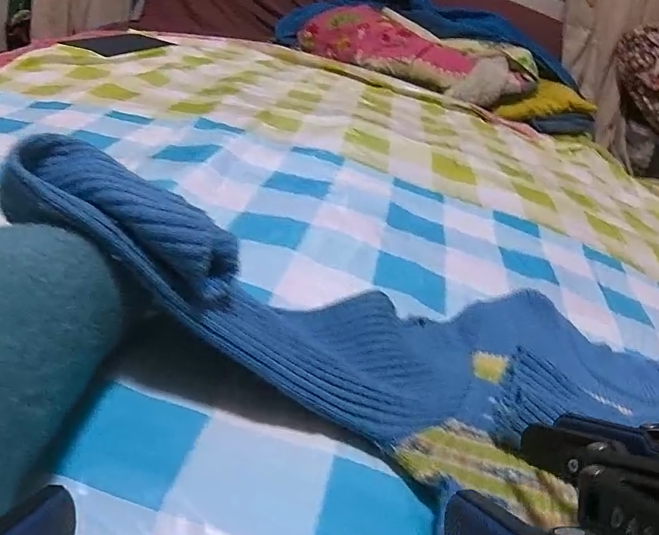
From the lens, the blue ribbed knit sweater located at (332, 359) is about 26.2 cm away.
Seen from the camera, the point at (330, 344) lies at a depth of 28.5 cm.
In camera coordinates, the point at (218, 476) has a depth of 20.8 cm.
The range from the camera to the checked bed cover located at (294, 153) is 58.7 cm.
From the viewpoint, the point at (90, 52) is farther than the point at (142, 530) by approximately 70.6 cm.
